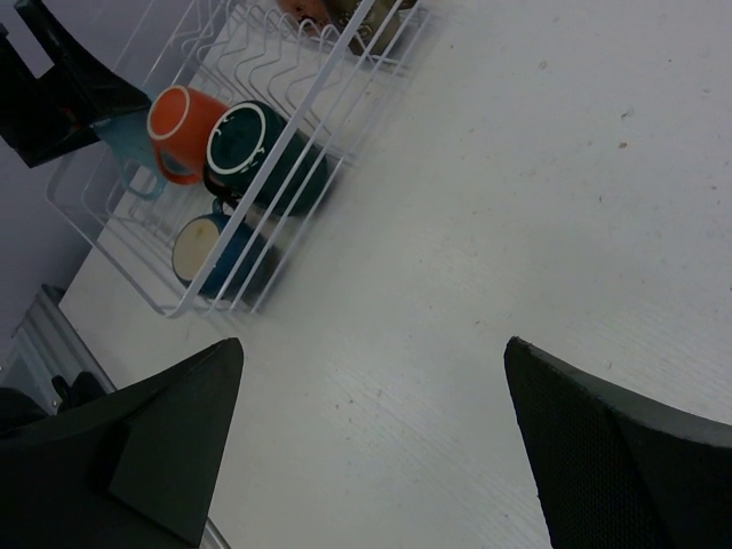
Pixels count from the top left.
<question>Reading the photo row by row from the bottom, which of the orange cup or the navy mug at <199, 235> would you reach first?</question>
<answer>the navy mug</answer>
<question>If arms enter from the left and right edges of the photo and the nearer arm always does the grasp, should the left arm take the orange cup?</question>
<answer>yes</answer>
<question>For someone behind the camera facing the same way, is the orange cup on their right-hand side?</question>
<answer>no</answer>
